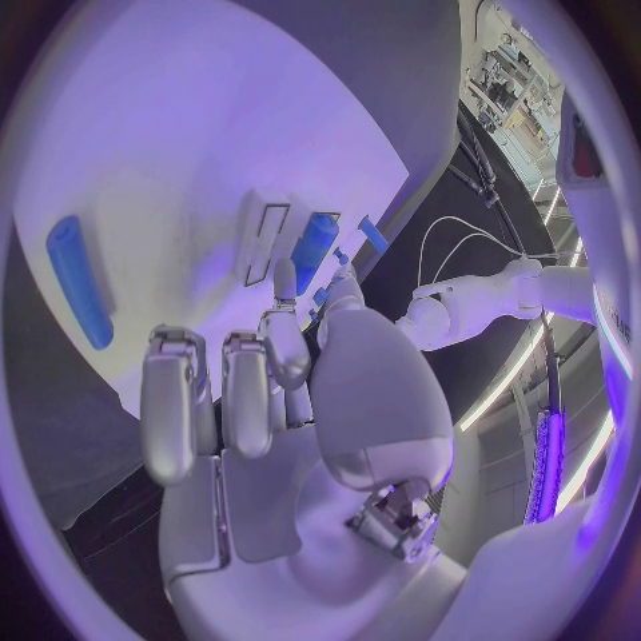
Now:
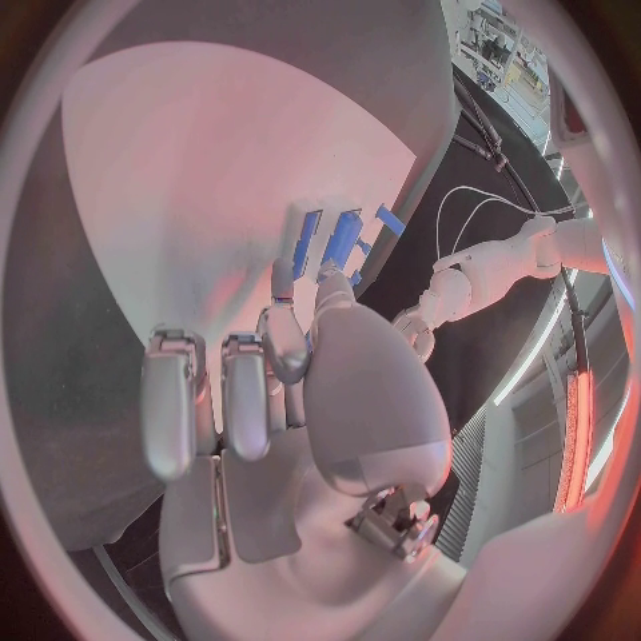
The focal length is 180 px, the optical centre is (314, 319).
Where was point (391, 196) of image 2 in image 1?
[378, 210]
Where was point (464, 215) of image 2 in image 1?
[449, 245]
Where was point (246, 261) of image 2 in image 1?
[190, 251]
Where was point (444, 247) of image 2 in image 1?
[425, 275]
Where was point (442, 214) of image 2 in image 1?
[428, 240]
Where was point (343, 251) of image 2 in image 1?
[315, 259]
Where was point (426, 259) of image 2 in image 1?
[405, 285]
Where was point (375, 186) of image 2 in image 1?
[361, 194]
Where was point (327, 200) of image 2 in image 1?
[297, 195]
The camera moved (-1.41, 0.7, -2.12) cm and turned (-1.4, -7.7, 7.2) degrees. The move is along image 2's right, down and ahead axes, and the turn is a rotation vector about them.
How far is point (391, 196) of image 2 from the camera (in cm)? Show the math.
Match in image 1: (378, 210)
Lens distortion: too large to triangulate
Estimated depth ~ 25.5 cm
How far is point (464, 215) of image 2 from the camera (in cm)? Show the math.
Match in image 1: (449, 245)
Lens distortion: too large to triangulate
Estimated depth ~ 48.5 cm
